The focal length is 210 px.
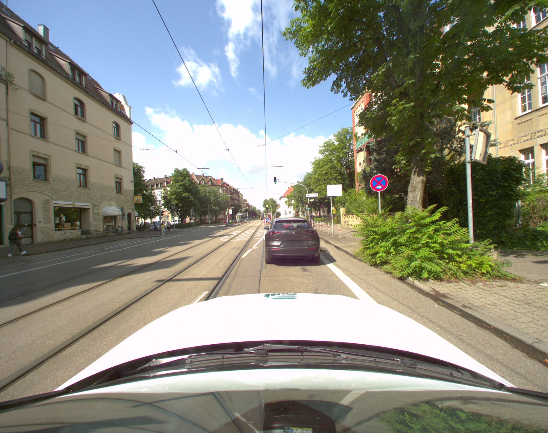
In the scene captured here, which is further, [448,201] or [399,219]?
[448,201]

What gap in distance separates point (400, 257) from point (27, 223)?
25.5 metres

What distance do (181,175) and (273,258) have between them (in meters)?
46.0

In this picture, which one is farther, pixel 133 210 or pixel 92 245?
pixel 133 210

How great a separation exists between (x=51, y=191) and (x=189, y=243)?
1440 centimetres

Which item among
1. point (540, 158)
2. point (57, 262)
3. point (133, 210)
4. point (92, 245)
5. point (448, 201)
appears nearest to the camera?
point (448, 201)

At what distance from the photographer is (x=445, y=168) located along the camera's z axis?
26.4ft

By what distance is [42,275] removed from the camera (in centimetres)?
673

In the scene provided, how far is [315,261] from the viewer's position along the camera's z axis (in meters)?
6.39

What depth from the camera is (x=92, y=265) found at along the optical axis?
786 centimetres

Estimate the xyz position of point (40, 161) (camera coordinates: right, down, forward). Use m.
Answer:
(-19.66, -4.41, 17.00)

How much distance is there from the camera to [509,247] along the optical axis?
6887 millimetres

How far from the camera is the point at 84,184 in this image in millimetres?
21282

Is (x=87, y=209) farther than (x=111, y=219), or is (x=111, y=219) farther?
(x=111, y=219)

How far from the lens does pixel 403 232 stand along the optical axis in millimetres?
4978

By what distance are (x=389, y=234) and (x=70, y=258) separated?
49.3 feet

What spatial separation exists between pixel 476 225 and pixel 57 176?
28975mm

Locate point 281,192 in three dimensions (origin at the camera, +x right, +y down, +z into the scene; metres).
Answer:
(0.95, -6.82, 60.95)

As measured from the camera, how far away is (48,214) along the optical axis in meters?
17.2

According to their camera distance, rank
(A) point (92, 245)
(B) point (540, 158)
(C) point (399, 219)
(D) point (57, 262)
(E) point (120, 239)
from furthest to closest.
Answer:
(E) point (120, 239) → (A) point (92, 245) → (B) point (540, 158) → (D) point (57, 262) → (C) point (399, 219)

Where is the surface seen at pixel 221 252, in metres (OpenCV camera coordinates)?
(-2.50, 1.63, 9.11)

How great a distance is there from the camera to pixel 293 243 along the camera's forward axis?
6328mm

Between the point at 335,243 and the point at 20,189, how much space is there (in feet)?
75.5
